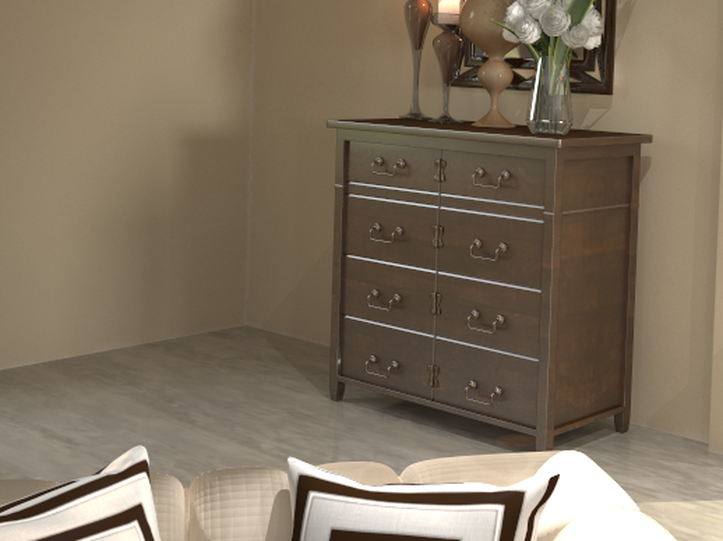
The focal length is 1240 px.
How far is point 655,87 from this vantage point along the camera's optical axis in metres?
3.28

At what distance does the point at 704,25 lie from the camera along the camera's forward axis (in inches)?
124

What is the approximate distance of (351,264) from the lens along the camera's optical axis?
355 cm

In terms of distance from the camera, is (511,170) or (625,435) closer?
(511,170)

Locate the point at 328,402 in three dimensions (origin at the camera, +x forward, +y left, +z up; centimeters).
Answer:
(364, 9, -37)

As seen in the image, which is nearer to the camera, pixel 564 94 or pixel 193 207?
pixel 564 94

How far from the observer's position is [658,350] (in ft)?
11.1

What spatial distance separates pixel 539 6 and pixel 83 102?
166cm

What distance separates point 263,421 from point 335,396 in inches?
10.8

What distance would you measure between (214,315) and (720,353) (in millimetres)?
1964

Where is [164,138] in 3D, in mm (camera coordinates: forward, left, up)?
(4229, 667, 448)

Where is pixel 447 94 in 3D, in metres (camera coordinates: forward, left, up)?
(3.54, -0.25, 0.51)

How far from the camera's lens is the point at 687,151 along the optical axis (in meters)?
3.23

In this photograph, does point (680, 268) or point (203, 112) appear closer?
point (680, 268)

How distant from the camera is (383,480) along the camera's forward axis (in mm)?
1363

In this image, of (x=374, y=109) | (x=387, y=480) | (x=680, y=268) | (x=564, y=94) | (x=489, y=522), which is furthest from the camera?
(x=374, y=109)

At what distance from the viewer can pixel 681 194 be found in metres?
3.26

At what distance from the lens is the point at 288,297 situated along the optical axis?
4.43 metres

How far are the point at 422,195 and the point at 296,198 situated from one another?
1089 mm

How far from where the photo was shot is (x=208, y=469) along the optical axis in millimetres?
3067

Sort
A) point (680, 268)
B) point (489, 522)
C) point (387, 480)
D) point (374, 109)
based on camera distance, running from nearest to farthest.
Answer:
point (489, 522) → point (387, 480) → point (680, 268) → point (374, 109)

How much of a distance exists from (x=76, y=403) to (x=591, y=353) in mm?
1442

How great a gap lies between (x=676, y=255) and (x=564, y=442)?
577 mm
